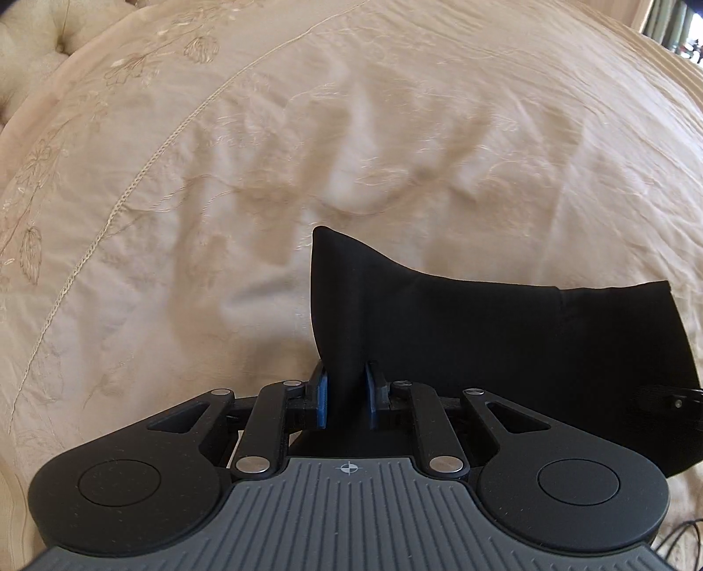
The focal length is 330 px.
what's the real distance the cream embroidered bedspread near [307, 131] to the black pants near [483, 325]
[1] 22.4 centimetres
[2] 10.4 centimetres
[3] 4.8 centimetres

1

what's the real distance pixel [253, 150] to pixel [571, 175]
[1] 44.6 centimetres
[2] 31.2 centimetres

2

what's the real distance pixel [197, 191] to pixel [512, 102]
[1] 54.7 centimetres
[2] 35.8 centimetres

2

what's the real distance pixel [518, 304] to pixel [282, 441]
[1] 17.0 centimetres
[2] 8.9 centimetres
[3] 32.5 centimetres

1

In this image, which is closer: the cream embroidered bedspread near [307, 131] or the black pants near [483, 325]?
[1] the cream embroidered bedspread
[2] the black pants

2

Determine whether pixel [282, 441] is located at a distance greater than 20 centimetres from the camera.
[1] Yes
[2] No

2

